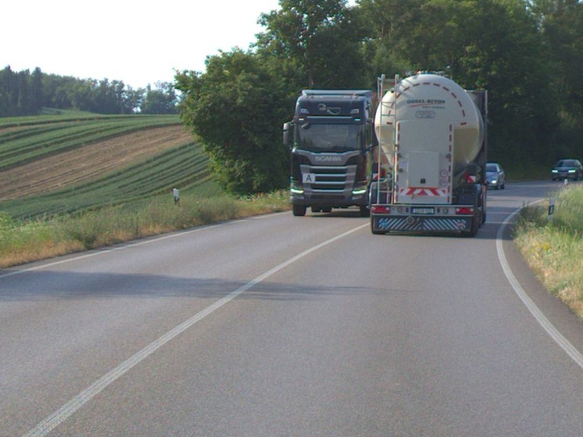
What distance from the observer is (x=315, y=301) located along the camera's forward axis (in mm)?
24580

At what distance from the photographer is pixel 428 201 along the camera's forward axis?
48.3 meters

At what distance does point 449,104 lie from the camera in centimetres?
4860

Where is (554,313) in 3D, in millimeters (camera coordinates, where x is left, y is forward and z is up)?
(-2906, 23238, -1039)

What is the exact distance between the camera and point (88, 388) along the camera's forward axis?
48.2ft

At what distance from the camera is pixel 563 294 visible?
87.9 ft

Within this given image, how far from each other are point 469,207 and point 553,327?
89.0 ft

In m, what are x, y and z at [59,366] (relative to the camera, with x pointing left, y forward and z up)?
(1.80, 16.47, -1.14)

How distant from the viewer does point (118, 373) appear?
51.9ft

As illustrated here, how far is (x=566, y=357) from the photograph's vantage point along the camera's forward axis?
1788cm

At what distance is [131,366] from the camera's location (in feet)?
53.5

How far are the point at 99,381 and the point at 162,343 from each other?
3.15 m

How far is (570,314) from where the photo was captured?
2306 centimetres

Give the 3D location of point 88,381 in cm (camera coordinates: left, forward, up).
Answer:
(146, 1525, -117)
